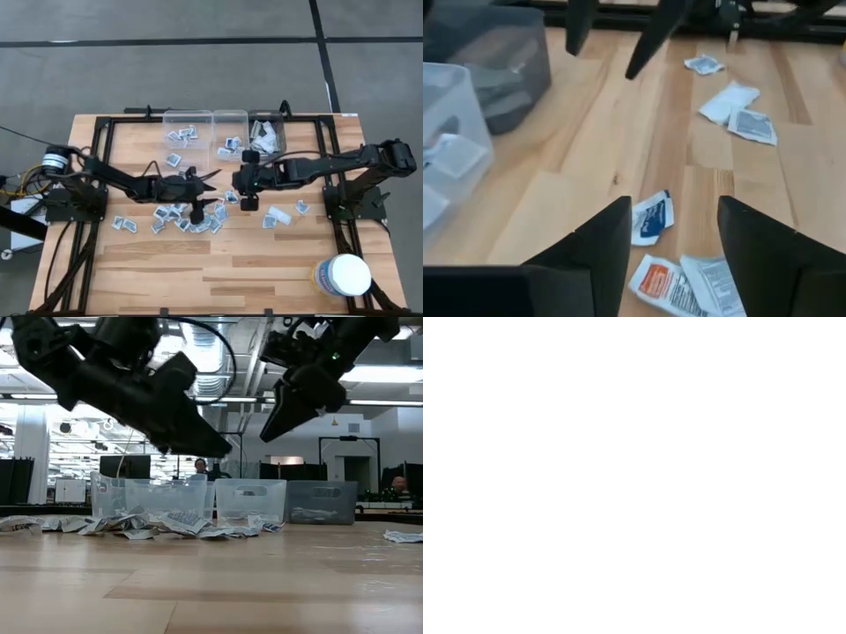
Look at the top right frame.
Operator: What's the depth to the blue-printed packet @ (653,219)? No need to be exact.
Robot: Depth: 213 mm.
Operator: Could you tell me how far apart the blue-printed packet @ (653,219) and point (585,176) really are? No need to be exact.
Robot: Approximately 75 mm.
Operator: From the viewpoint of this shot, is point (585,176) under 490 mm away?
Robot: yep
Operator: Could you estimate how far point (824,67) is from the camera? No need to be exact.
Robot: The depth is 374 mm.
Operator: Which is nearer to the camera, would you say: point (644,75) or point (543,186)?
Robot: Point (543,186), by the look of it.
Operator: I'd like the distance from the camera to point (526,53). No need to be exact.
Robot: The camera is 301 mm from point (526,53).
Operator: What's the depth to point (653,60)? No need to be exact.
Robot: Roughly 403 mm.
